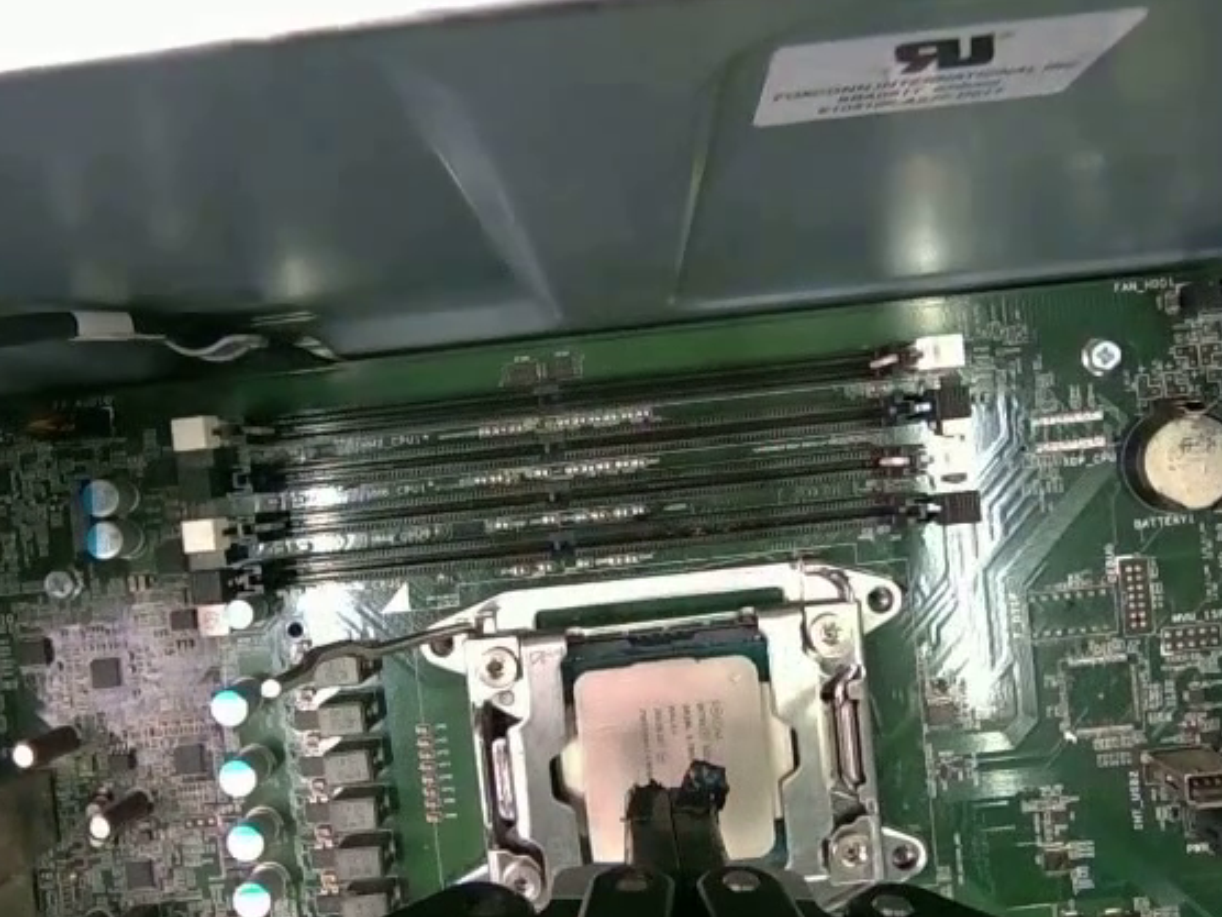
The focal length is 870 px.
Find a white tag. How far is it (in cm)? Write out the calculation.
Position in the image: (1023, 58)
Edge pixels: (764, 87), (1109, 49)
Size in pixels = √((1109 − 764)² + (87 − 49)²) = 347 px
True size ≈ 3.0 cm
Distance = focal length × true size ÷ size in pixels = 870 × 3.0 ÷ 347 = 7.5 cm
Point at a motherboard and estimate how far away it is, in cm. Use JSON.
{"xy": [1056, 480], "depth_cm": 18.7}
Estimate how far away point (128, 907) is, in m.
0.19
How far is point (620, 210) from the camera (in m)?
0.11
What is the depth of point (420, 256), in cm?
12.8
